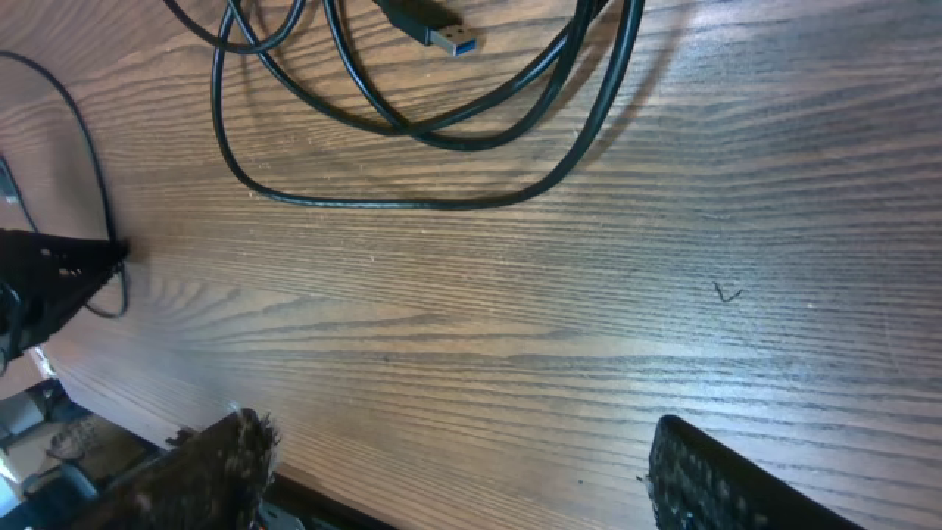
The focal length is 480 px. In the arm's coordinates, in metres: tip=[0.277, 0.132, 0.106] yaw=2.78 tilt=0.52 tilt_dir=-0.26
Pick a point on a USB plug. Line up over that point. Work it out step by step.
USB plug: pixel (423, 27)
Where the gripper would land: (617, 232)
Offset right in the picture: about -0.080 m
Offset up in the picture: about 0.071 m
Picture right, in the arm's axes = (cos(yaw), sin(yaw)) = (cos(2.78), sin(2.78)) = (-0.935, 0.354)
Picture up, in the arm's axes = (-sin(yaw), cos(yaw)) = (-0.354, -0.935)
Move = offset right * picture right + offset up * picture up = -0.080 * (-0.935, 0.354) + 0.071 * (-0.354, -0.935) = (0.050, -0.095) m
New position = tip + move = (0.277, 0.132) + (0.050, -0.095) = (0.327, 0.037) m
Length of the move = sqrt(0.050^2 + (-0.095)^2) = 0.107 m
Lined up to begin with (within 0.02 m)? 0.107 >= 0.02, so no
